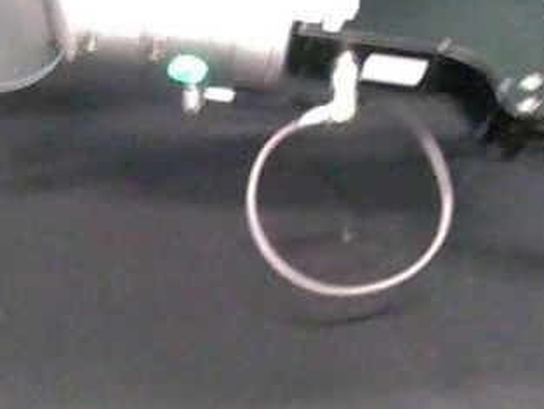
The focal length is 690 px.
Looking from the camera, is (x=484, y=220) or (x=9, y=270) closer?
(x=9, y=270)

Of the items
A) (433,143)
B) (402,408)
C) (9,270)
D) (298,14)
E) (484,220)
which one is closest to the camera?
(298,14)

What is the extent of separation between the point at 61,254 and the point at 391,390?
160mm

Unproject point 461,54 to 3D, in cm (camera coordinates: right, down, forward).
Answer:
(6.4, -5.1, 24.3)

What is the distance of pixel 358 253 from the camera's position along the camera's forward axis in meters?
0.330

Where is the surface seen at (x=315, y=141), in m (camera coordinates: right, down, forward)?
(0.024, -0.036, 0.401)

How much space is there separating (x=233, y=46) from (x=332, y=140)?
0.561 ft

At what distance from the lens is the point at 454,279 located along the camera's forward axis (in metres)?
0.321

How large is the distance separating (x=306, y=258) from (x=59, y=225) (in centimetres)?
12.2

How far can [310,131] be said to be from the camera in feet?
1.339

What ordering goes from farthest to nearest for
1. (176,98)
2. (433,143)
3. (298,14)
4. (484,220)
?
(176,98), (433,143), (484,220), (298,14)

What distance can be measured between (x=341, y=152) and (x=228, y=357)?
160 millimetres

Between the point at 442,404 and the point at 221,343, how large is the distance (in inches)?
3.52

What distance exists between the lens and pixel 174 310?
0.293 meters

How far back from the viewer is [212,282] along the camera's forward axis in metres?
0.308

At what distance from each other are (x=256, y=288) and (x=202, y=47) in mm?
115

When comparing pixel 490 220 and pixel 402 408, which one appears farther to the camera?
pixel 490 220

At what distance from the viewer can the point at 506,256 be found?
336 mm

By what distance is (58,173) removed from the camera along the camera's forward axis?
363 mm

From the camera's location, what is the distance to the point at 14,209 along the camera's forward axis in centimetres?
33.7

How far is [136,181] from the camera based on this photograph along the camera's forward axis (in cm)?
36.2

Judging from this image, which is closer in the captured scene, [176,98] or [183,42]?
[183,42]

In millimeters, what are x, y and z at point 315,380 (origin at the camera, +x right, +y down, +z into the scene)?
(17, 69, 270)
